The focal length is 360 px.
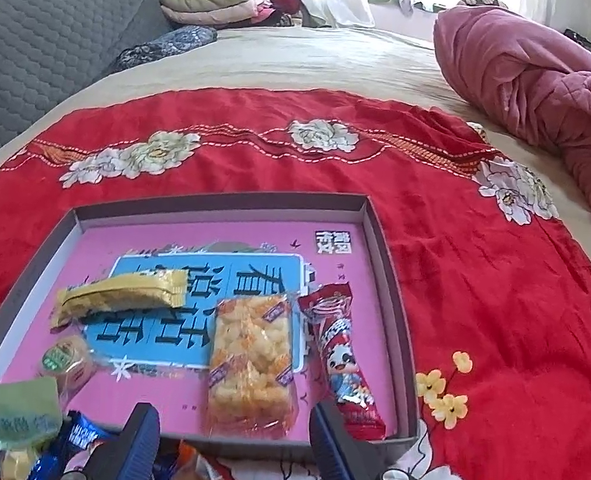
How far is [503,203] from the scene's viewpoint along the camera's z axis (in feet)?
1.267

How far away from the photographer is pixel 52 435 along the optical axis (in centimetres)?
14.0

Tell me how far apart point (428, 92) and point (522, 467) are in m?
0.773

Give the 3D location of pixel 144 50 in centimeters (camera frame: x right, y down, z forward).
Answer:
(-48.6, -70.1, 106.3)

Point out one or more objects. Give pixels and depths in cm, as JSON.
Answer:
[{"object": "red packet", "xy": [338, 362], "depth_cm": 18.8}, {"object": "blue wrapper", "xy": [78, 438], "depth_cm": 13.1}, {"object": "green packet", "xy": [20, 415], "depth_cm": 14.2}, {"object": "grey-rimmed tray", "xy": [387, 283], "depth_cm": 25.4}, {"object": "rice-cracker pack", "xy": [253, 365], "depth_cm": 18.6}, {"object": "yellow bar", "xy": [119, 298], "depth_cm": 23.5}]

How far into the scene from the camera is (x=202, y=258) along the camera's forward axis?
11.76 inches

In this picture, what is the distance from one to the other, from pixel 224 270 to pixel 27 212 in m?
0.299

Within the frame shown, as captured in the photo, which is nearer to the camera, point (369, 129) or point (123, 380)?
point (123, 380)

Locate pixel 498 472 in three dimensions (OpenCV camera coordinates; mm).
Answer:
(129, 125, 154)

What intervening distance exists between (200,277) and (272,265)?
60 millimetres

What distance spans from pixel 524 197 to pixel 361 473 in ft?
1.486

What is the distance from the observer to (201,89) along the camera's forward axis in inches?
25.07

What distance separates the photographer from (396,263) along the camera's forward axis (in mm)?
296

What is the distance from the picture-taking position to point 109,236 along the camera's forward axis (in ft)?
1.072

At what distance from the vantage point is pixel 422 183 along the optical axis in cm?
38.6

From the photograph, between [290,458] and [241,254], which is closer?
[290,458]

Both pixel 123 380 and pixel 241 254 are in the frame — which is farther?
pixel 241 254

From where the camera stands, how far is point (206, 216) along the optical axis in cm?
33.9
